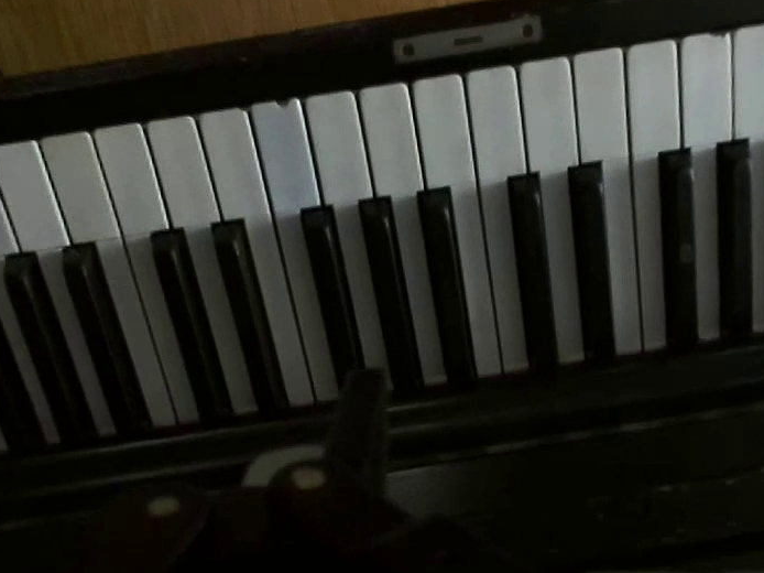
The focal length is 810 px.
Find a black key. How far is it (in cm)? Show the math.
Position in the image: (436, 198)
Edge pixels: (432, 189), (462, 384)
Apparent span = √((462 - 432)² + (384 - 189)²) = 197 px
True span ≈ 9.8 cm
Distance = focal length · true span / apparent span = 810 · 9.8 / 197 = 40.3 cm
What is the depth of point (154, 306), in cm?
38.4
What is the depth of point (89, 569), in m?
0.10
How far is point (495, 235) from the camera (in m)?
0.38
